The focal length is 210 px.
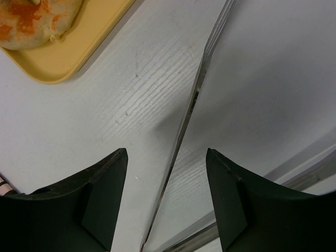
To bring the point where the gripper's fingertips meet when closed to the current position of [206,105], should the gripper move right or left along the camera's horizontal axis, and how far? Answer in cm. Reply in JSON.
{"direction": "right", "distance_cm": 3.4}

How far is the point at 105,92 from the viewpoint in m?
0.187

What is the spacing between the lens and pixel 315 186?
0.564 ft

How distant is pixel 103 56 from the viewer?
0.179 metres

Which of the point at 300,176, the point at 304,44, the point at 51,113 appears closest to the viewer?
the point at 304,44

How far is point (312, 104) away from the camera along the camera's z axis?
0.158m

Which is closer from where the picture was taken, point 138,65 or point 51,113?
point 138,65

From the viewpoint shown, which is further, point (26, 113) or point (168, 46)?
point (26, 113)

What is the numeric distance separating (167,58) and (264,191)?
0.129m

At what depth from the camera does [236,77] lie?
16.3cm

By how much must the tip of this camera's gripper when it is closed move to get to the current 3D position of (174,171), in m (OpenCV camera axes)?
(0.007, 0.022, 0.044)

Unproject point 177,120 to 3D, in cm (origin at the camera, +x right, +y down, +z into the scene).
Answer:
(1.0, -0.4, 18.1)

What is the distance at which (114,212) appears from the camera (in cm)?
11.7

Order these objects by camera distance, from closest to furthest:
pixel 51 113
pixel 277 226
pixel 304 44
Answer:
1. pixel 277 226
2. pixel 304 44
3. pixel 51 113

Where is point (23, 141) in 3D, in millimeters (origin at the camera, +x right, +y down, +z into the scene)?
(-151, 17, 216)

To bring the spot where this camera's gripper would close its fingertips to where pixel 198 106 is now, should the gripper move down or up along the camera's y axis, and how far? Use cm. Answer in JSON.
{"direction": "up", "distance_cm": 3.6}

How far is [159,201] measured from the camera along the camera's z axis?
0.667 ft

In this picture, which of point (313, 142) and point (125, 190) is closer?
point (313, 142)

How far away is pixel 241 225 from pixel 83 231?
6.0 centimetres

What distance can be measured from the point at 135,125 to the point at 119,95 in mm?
30

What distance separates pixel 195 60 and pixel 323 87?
0.098m

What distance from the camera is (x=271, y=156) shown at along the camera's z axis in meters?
0.173

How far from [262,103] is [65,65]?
17.3 cm

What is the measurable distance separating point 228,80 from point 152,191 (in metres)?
0.124

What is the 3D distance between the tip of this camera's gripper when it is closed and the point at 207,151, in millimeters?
41

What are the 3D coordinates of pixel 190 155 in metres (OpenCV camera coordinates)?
(0.022, 0.027, 0.186)

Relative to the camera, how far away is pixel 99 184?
0.092 m
